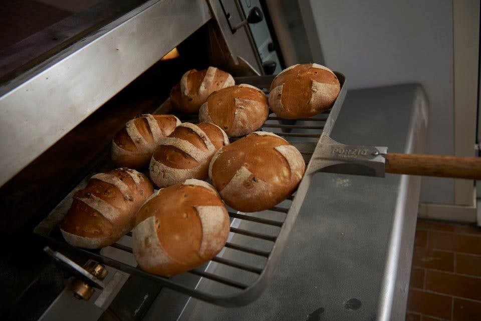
Estimate the depth separation of the spot at pixel (x=346, y=246) relative to the round bread roll located at (x=180, y=228).
Answer:
roughly 11.9 centimetres
Q: distance between the spot at pixel (x=47, y=163) and the round bread roll located at (x=180, y=228)?
Answer:
roughly 33.4 centimetres
From the camera, how far is the spot at pixel (x=326, y=197)?
Answer:
roughly 69.5 centimetres
